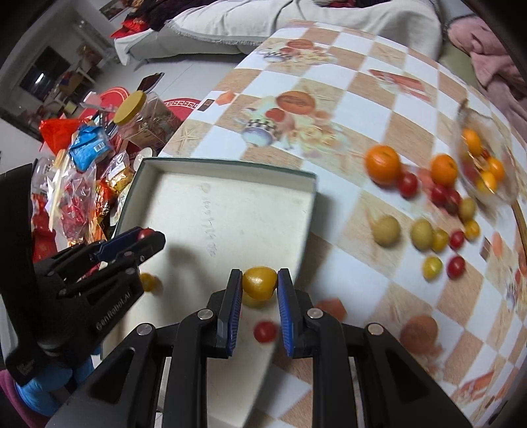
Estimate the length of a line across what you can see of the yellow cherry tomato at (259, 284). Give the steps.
Actual size ≈ 2.1 cm
Edges: (259, 266), (259, 301)
Size in the image = 301 − 266 = 35 px
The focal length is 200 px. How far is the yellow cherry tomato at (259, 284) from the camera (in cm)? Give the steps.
Distance = focal length × actual size ÷ size in the image = 200 × 2.1 ÷ 35 = 12.0 cm
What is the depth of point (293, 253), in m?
0.18
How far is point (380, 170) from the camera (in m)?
0.15
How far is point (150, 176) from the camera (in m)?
0.23
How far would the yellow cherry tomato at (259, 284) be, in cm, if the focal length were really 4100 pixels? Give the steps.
Distance = focal length × actual size ÷ size in the image = 4100 × 2.1 ÷ 35 = 246.0 cm
